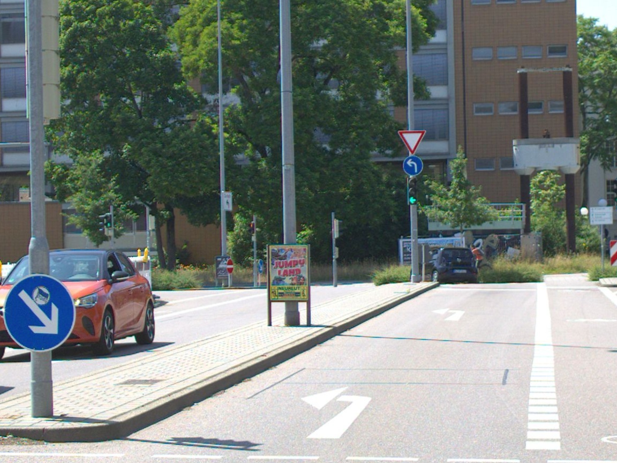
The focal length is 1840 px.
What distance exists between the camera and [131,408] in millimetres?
15096

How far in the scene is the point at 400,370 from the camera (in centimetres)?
2093

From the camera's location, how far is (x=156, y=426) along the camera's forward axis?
47.5 ft

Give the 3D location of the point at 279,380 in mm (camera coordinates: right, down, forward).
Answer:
(-310, 1581, 19537)

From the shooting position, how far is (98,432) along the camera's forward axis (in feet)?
44.9

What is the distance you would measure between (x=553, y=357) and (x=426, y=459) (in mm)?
11040

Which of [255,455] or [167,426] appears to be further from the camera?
[167,426]

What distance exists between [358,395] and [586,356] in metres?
6.61

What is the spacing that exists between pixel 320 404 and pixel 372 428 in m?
2.21

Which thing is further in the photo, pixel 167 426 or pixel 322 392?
pixel 322 392

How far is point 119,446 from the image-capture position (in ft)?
44.9

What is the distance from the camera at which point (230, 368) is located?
19530 mm

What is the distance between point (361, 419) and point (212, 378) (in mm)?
3068

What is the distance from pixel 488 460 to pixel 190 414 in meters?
3.95

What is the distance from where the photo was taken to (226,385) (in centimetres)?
1766

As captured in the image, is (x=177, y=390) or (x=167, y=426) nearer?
(x=167, y=426)

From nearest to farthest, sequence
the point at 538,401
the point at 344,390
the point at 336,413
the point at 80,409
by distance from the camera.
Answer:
the point at 80,409 → the point at 336,413 → the point at 538,401 → the point at 344,390

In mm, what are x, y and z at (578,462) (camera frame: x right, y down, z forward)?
(1852, 1576, 12550)

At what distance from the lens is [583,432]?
47.3 ft

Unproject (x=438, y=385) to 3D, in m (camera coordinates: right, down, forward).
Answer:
(1.35, 1.58, 18.93)

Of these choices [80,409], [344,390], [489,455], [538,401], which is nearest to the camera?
[489,455]

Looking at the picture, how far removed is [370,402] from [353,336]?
1048 centimetres

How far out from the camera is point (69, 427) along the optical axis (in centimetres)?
1377
